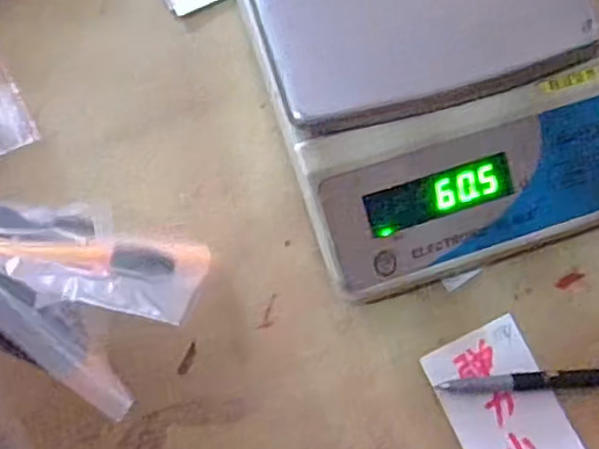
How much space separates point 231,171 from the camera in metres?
0.43

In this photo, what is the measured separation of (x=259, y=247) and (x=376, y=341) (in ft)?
0.29

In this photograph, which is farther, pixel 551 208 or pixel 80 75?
pixel 80 75

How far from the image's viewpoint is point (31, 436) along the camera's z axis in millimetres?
385

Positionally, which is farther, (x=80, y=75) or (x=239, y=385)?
(x=80, y=75)

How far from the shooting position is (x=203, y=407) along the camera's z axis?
395 mm

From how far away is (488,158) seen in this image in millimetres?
385

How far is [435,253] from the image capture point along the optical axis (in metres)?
0.39

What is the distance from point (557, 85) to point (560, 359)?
15.6 centimetres

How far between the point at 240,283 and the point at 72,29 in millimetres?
203

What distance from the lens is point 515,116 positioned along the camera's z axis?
14.93 inches

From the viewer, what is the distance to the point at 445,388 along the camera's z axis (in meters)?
0.39

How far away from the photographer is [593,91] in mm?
378

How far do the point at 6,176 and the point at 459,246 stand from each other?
0.864ft

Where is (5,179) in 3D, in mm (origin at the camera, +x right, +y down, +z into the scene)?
(-169, -27, 423)

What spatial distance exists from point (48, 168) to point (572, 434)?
0.34 metres

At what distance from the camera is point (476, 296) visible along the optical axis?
411 mm

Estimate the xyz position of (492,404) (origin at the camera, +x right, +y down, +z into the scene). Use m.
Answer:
(0.107, 0.099, 0.390)

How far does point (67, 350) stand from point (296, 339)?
0.14m

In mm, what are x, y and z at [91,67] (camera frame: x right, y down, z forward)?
(-132, -101, 458)
